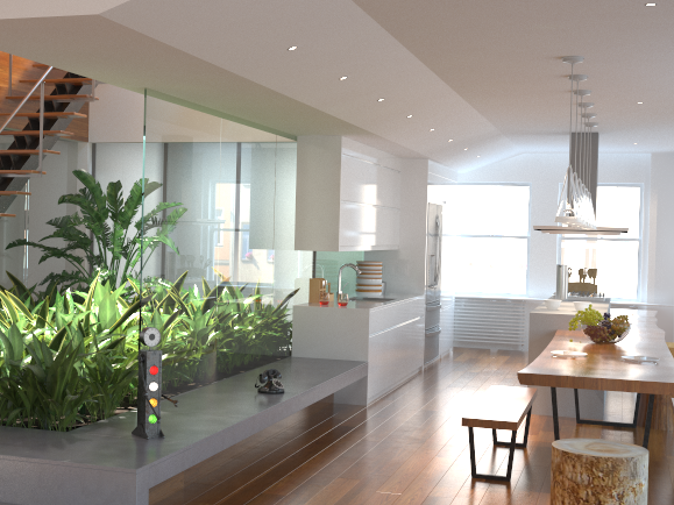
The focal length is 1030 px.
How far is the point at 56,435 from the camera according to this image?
17.0 ft

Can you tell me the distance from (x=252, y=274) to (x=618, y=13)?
3.71 m

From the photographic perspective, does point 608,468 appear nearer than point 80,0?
No

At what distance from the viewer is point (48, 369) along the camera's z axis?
5.47m

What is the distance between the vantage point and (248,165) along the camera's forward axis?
25.3 ft

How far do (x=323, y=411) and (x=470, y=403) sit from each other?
1440 millimetres

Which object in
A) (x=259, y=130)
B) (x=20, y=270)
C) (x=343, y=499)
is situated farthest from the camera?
(x=20, y=270)

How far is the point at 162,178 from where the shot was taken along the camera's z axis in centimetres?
626

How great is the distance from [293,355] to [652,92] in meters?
3.57

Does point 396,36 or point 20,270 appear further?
point 20,270

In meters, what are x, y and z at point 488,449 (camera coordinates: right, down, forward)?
(1.02, 1.33, 7.06)

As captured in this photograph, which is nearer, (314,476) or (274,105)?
(314,476)

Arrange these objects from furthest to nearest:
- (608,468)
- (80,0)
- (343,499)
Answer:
(343,499) → (608,468) → (80,0)

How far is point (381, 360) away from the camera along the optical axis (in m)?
9.16

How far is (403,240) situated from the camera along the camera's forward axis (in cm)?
1115

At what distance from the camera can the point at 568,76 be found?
695cm

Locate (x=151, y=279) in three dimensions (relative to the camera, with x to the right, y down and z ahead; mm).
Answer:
(-1116, 165, 6168)

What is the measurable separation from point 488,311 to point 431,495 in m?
7.89

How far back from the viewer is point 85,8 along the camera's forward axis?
13.1 feet

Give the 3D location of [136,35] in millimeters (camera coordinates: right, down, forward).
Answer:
(-864, -937, 4405)

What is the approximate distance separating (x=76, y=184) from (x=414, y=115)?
3.65m

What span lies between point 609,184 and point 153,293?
8413 mm

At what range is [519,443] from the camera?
7.19 metres
